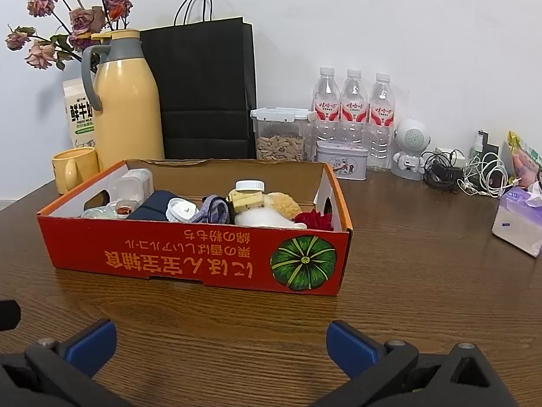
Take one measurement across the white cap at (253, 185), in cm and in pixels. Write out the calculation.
True size ~ 3.0 cm
Opposite edges: (235, 185), (264, 186)
Apparent size = sqrt((264 - 235)**2 + (186 - 185)**2) = 29 px
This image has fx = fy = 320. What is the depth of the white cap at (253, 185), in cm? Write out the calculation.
Depth = focal length * true size / apparent size = 320 * 3.0 / 29 = 33.1 cm
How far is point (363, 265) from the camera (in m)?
0.339
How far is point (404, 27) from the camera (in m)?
0.516
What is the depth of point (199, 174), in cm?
49.8
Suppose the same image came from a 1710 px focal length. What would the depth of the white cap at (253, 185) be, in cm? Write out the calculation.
Depth = focal length * true size / apparent size = 1710 * 3.0 / 29 = 176.9 cm
